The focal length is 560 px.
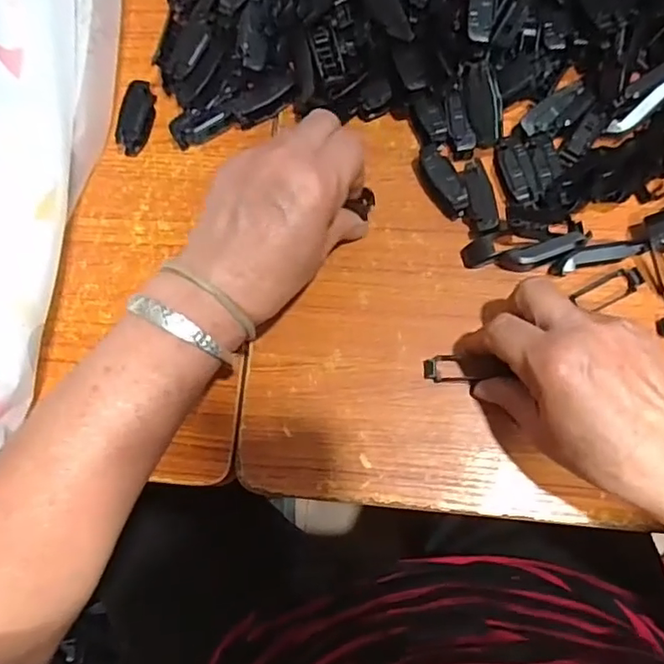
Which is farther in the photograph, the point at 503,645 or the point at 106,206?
the point at 106,206

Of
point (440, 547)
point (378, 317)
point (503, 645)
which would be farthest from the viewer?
point (440, 547)

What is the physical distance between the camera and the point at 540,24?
1.227 feet

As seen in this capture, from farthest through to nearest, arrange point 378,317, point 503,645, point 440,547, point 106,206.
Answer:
1. point 440,547
2. point 106,206
3. point 378,317
4. point 503,645

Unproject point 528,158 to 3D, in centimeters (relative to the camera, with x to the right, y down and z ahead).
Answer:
(12.6, -10.9, 37.5)

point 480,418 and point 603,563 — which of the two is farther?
point 603,563

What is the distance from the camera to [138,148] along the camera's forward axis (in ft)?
1.36

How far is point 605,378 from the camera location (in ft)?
0.87

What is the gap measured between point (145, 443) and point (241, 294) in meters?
0.09

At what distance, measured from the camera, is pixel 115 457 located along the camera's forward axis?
0.910ft

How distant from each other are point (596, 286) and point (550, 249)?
0.133 feet

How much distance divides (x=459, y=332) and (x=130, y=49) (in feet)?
1.04

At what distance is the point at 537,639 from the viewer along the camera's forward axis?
0.31 m

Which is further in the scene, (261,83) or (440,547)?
(440,547)

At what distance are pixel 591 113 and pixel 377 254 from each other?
0.16 metres

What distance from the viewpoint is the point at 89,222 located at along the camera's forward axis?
40.8 centimetres

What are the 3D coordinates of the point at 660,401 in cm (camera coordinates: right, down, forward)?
(15.5, 3.4, 26.1)

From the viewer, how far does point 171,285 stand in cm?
29.7

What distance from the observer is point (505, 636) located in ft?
1.04

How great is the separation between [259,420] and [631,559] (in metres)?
0.33

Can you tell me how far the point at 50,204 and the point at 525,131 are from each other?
31.1 cm

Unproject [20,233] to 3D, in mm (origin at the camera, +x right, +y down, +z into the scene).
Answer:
(-222, -68, 416)

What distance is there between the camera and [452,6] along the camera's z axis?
364mm
